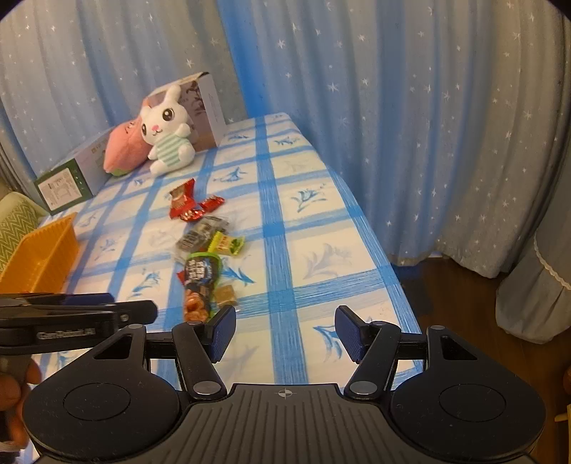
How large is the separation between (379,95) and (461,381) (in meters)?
0.76

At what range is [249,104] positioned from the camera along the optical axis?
74.8 cm

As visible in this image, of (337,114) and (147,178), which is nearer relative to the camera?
(147,178)

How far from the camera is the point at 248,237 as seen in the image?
348mm

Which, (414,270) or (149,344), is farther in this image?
(414,270)

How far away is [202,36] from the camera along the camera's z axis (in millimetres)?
552

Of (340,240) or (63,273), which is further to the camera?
(63,273)

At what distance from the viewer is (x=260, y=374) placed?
0.706ft

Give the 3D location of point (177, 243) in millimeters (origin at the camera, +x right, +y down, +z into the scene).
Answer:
(-143, -5, 337)

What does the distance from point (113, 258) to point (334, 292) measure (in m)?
0.35

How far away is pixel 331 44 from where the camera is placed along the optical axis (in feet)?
1.88

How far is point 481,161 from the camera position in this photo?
29.76 inches

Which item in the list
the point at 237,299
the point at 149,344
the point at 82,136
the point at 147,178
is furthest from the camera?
the point at 82,136

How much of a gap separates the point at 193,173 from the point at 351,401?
1.781 ft

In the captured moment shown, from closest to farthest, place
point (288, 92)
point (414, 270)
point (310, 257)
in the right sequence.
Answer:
point (310, 257)
point (288, 92)
point (414, 270)

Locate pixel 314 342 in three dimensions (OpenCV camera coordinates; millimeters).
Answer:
(27, 86, 229)

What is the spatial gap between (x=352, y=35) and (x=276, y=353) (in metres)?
0.74

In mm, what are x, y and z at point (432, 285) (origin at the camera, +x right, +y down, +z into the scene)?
(684, 176, 1090)

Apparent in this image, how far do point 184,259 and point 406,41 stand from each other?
0.79 meters

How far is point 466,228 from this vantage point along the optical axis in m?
0.97

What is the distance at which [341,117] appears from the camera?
2.363ft

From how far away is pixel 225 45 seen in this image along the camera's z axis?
1.951 feet

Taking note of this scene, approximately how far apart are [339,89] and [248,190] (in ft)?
1.57
